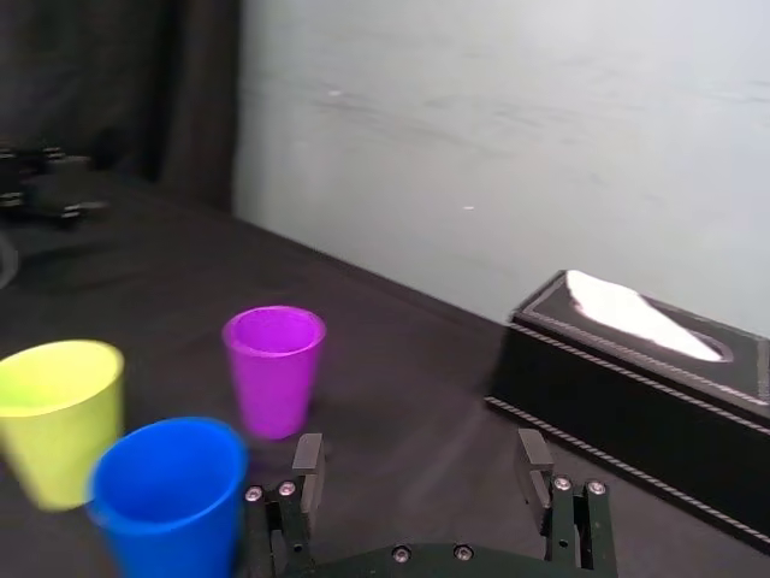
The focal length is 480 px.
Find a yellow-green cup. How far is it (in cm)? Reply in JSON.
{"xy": [58, 417], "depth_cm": 23.6}
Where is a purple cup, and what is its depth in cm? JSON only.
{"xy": [274, 369], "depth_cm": 30.5}
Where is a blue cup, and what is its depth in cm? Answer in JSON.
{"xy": [169, 494], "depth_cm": 24.9}
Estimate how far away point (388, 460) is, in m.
0.341
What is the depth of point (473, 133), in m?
0.758
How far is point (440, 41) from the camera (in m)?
0.744
